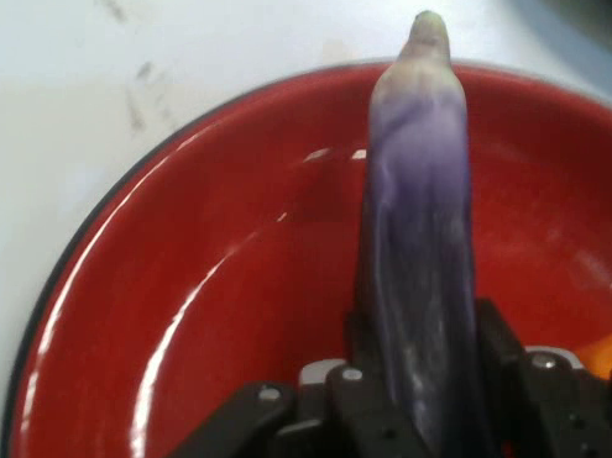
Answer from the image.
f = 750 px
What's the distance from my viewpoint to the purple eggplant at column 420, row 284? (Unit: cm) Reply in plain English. From where the picture was taken, the purple eggplant at column 420, row 284 is about 16.8 centimeters away.
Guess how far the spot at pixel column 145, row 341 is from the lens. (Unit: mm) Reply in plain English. From the viewpoint of this photo, the spot at pixel column 145, row 341 is 240 millimeters away.
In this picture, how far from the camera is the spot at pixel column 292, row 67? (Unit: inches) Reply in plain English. The spot at pixel column 292, row 67 sits 12.1 inches from the camera.
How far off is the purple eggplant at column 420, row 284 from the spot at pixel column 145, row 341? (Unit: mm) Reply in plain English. Between the spot at pixel column 145, row 341 and the purple eggplant at column 420, row 284, the distance is 109 millimeters.
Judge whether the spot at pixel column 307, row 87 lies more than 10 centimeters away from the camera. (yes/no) Yes.
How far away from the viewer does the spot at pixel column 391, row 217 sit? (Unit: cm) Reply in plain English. Measured from the camera, the spot at pixel column 391, row 217 is 17.1 centimeters away.
